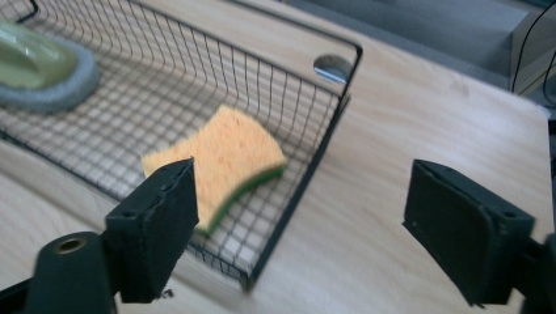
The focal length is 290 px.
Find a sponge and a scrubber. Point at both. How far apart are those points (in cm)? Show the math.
Sponge: pixel (234, 149), depth ≈ 23.0 cm
Scrubber: pixel (49, 68), depth ≈ 24.8 cm
Gap across the image ≈ 18.1 cm
Depth gap = 24.8 - 23.0 = 1.8 cm
Total distance = √(gap across the image² + depth gap²) = √(18.1² + 1.8²) = 18.2 cm
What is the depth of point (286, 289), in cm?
20.6
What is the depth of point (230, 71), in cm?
31.3
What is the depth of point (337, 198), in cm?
24.9
